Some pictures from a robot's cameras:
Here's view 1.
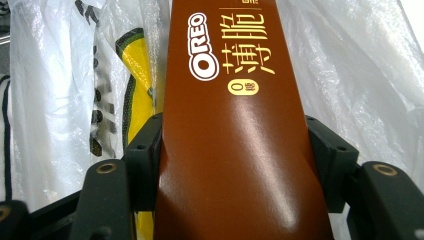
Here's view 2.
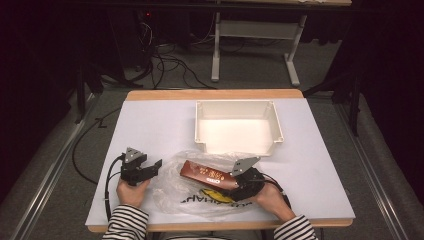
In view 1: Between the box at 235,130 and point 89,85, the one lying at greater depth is point 89,85.
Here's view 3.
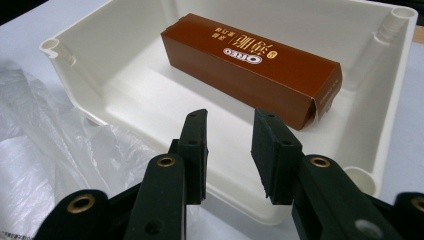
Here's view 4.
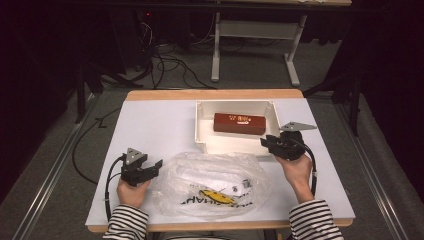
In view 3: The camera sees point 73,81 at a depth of 0.221 metres.
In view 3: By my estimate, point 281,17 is 0.243 metres from the camera.
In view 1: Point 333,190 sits 0.074 metres from the camera.
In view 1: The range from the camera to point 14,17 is 0.146 metres.
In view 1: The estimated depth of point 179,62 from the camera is 0.095 metres.
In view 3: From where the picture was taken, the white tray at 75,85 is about 0.223 metres away.
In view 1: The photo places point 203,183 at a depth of 0.073 metres.
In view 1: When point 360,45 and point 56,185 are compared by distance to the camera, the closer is point 56,185.
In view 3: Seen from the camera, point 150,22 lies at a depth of 0.299 metres.
